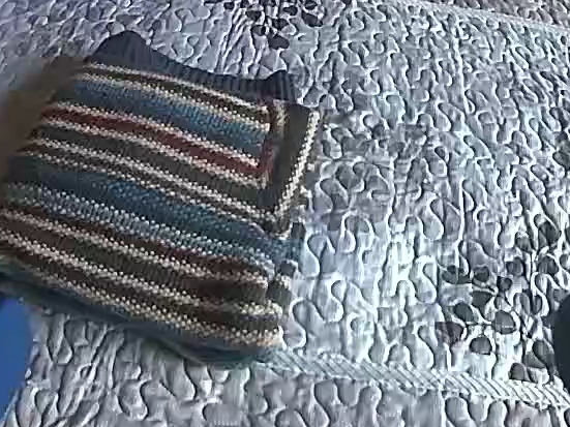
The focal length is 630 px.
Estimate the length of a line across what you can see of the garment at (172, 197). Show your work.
Real span: about 25.4 cm
Edge pixels: (15, 156), (298, 230)
Span in pixels = sqrt((298 - 15)^2 + (230 - 156)^2) = 293 px
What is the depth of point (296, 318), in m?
0.52
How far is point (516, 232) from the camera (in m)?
0.59
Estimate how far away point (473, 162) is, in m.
0.65
